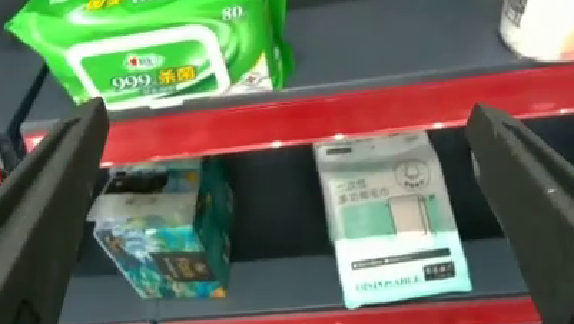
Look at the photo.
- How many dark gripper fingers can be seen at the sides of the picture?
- Two
- What's the z-distance of the green wipes pack at (156, 30) from the camera, in cm? Use a full sentence.
- The depth of the green wipes pack at (156, 30) is 33.2 centimeters.
- Find the distance between the white mask pack at (392, 217) and the camera. (in cm) Use a full sentence.
- Relative to the camera, the white mask pack at (392, 217) sits at a depth of 68.2 centimeters.
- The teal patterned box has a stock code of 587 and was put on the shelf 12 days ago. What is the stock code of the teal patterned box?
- 587
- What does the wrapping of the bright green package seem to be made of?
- It seems to be made of soft, shiny plastic film.
- What's the camera's distance to point (358, 93), in cm? Use a full sentence.
- The depth of point (358, 93) is 39.0 centimeters.
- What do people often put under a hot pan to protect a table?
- A trivet
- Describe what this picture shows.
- Two dark gripper fingers are in front of dark shelves with red edges, which hold a bright green pack, a teal patterned box, a pale pouch and part of a white container.
- Find the depth of the teal box at (162, 230). (in cm) Use a full sentence.
- Looking through the camera, the teal box at (162, 230) is about 57.0 centimeters away.
